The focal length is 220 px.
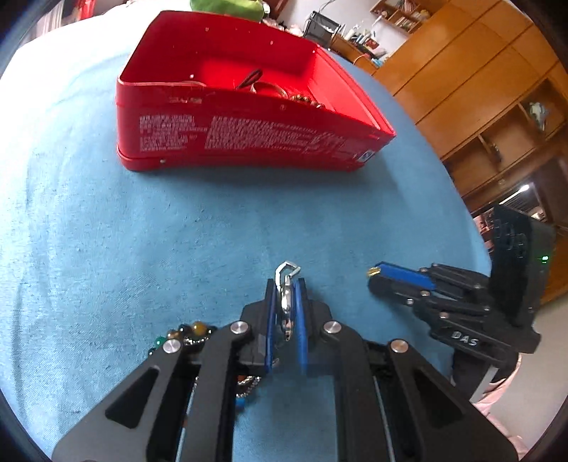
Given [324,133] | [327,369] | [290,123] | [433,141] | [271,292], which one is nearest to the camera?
[327,369]

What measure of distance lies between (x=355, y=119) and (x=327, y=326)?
0.500 ft

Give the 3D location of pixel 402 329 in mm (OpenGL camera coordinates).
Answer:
(120, -97, -184)

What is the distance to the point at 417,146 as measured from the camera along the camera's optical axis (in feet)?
1.602

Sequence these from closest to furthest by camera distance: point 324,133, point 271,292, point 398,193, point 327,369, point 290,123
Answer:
point 327,369
point 271,292
point 290,123
point 324,133
point 398,193

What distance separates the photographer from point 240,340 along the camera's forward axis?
0.072m

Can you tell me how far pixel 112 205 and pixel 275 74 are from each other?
291 millimetres

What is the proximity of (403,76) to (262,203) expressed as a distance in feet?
6.939

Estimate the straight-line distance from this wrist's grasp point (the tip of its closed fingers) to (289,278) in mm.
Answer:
12

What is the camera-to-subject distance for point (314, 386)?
12.3cm

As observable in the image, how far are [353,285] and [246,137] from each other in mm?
141

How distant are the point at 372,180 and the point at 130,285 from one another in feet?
0.898

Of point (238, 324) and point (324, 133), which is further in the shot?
point (324, 133)

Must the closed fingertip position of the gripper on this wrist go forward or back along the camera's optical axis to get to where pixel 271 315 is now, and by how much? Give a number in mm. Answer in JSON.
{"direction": "back", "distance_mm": 41}

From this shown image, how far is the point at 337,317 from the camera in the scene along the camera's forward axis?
154mm

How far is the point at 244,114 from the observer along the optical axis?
0.117 meters

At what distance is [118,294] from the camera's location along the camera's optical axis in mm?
90

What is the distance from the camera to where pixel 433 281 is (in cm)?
16.2

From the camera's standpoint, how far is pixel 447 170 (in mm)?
1423

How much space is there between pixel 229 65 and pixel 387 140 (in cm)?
22.8

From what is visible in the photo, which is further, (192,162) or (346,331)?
(192,162)

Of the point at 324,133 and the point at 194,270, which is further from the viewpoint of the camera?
the point at 324,133

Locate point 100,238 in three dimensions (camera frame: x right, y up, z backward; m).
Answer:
(-0.109, -0.003, -0.094)

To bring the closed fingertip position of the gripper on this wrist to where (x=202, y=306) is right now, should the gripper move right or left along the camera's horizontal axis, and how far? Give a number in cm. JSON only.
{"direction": "left", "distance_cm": 4.6}

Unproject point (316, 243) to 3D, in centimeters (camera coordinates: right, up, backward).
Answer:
(2.5, -0.8, -17.1)

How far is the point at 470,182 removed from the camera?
1290 mm

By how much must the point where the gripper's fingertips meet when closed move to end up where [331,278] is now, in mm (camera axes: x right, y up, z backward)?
(36, 0, -35)
